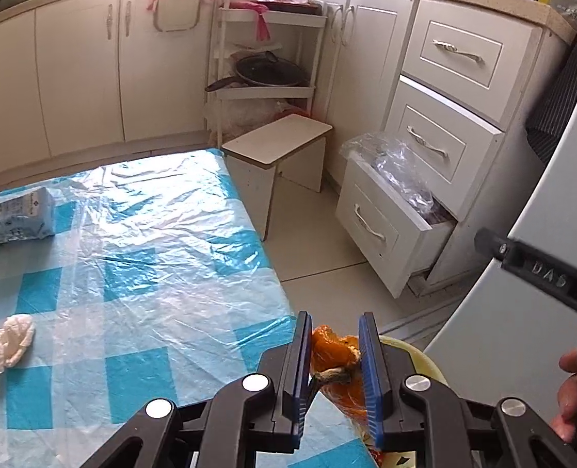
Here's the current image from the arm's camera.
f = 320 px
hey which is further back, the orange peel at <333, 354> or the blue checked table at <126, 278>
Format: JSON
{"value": "blue checked table"}

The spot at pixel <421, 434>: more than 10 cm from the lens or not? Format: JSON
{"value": false}

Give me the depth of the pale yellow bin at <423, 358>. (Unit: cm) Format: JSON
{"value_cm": 41.4}

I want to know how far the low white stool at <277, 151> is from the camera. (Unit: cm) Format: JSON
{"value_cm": 84.2}

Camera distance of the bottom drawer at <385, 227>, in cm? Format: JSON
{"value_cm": 70.9}

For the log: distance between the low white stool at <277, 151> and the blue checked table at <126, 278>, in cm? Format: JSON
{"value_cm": 64.0}

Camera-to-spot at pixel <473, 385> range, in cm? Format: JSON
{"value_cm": 44.6}

